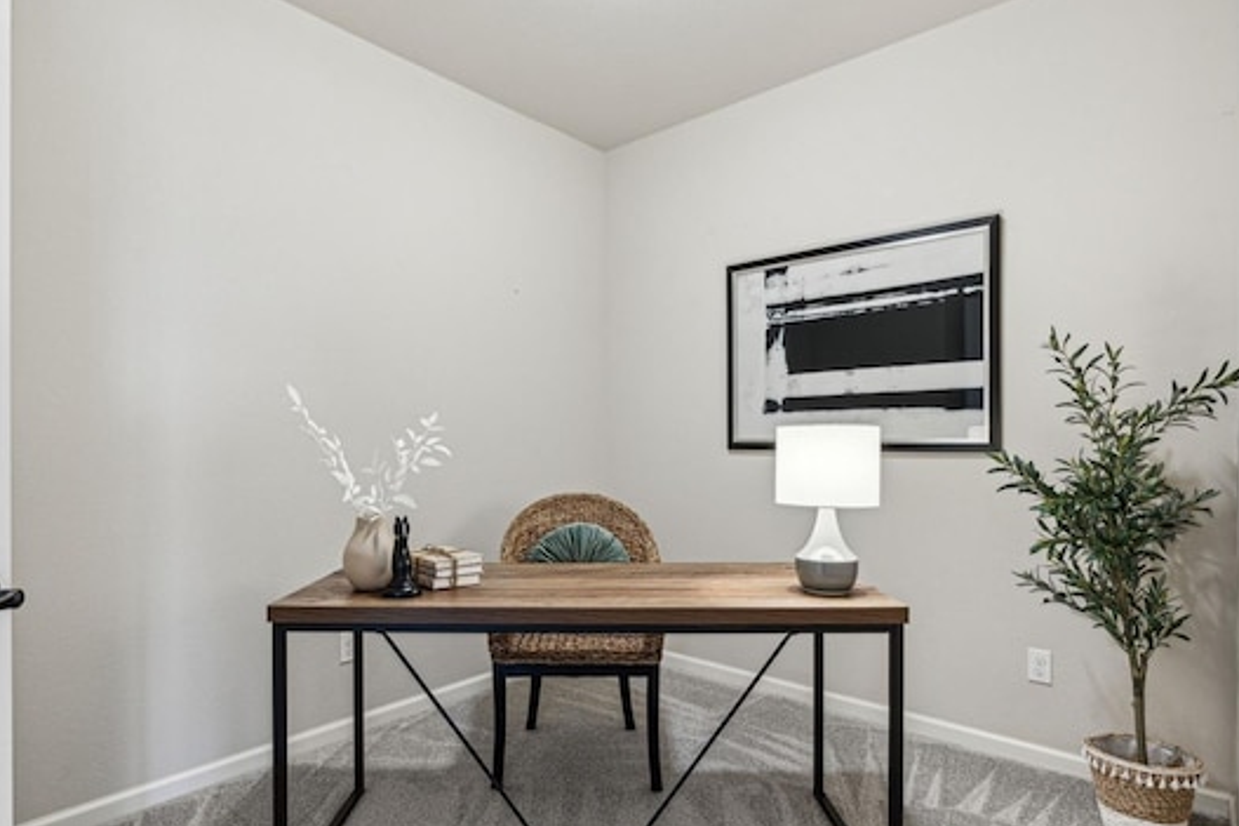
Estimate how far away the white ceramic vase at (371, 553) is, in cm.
177.2
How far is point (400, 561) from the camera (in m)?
1.771
